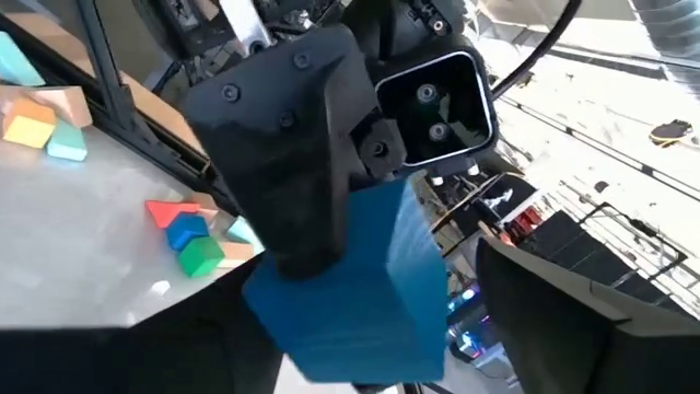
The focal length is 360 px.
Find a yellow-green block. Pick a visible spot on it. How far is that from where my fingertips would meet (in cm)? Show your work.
Where the fingertips would meet: at (383, 256), depth ≈ 10.9 cm
Yellow-green block: at (200, 257), depth ≈ 36.2 cm
Forward = object depth - fingertip depth = 36.2 - 10.9 = 25.3 cm
Right of the fingertips ≈ -16.3 cm
Down from the fingertips ≈ 4.5 cm
Straight-line distance = sqrt(forward^2 + right^2 + down^2) = sqrt(25.3^2 + (-16.3)^2 + 4.5^2) = 30.4 cm
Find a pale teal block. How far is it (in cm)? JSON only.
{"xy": [67, 143], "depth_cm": 35.6}
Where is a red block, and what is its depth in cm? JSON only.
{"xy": [164, 209], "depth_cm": 39.6}
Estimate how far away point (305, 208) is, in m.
0.074
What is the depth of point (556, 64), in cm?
371.1
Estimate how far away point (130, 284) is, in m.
0.318
